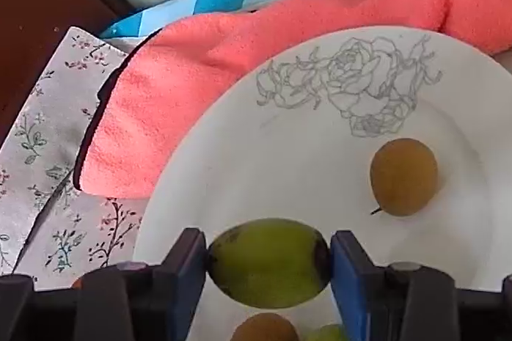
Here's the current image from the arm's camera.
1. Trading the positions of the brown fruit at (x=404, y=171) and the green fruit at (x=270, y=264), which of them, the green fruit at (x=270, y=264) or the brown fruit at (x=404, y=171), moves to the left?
the brown fruit
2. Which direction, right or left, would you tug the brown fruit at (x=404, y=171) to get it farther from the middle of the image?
right
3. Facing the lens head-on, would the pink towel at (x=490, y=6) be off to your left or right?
left
